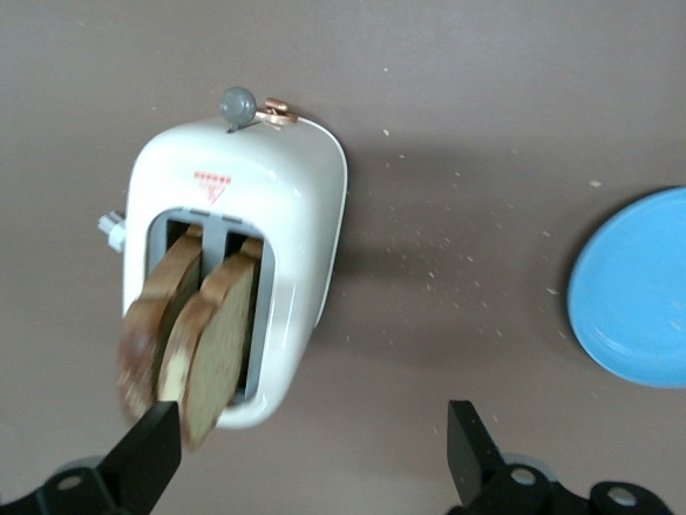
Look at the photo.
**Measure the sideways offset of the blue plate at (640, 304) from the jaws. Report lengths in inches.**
Right 11.7 in.

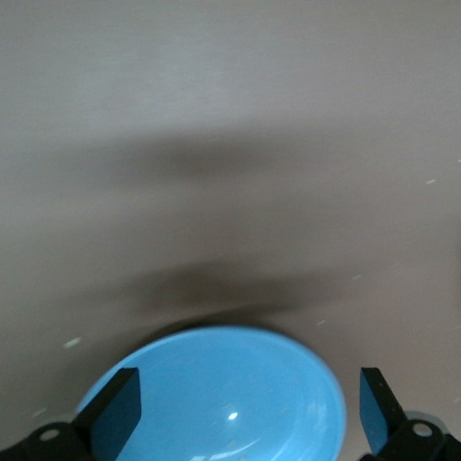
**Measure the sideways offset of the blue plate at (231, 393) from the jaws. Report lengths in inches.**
Left 0.9 in.

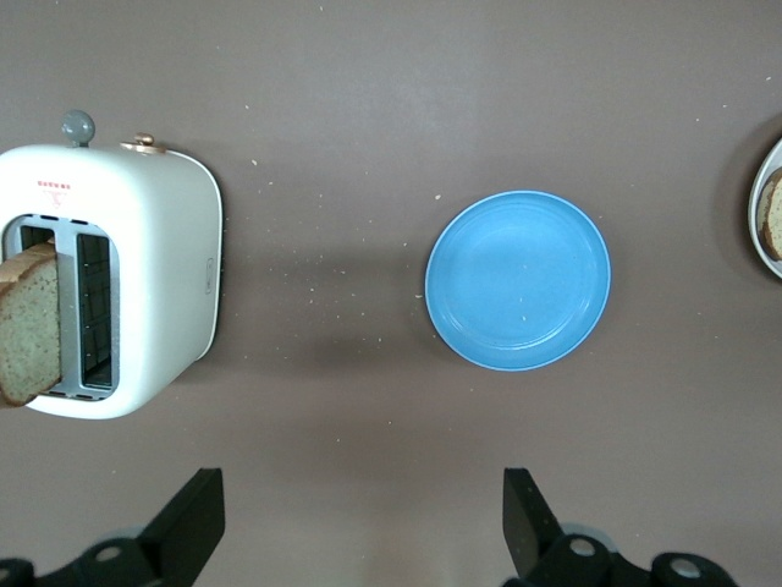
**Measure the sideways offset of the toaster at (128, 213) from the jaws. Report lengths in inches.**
Left 7.5 in.

